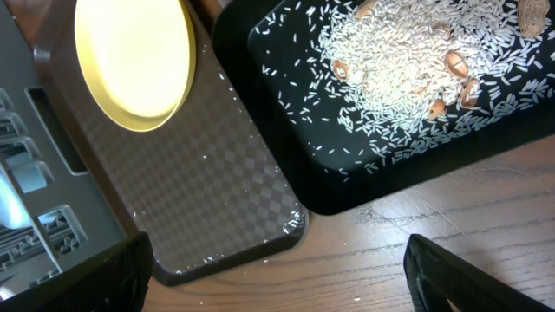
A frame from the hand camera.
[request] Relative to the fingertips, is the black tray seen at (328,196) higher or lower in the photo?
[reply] higher
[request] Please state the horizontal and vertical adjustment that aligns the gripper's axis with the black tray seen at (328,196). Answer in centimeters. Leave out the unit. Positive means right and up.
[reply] (+4.7, -6.7)
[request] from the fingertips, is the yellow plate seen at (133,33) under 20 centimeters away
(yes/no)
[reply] no
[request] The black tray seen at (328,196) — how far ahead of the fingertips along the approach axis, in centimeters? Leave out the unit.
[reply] 14.1
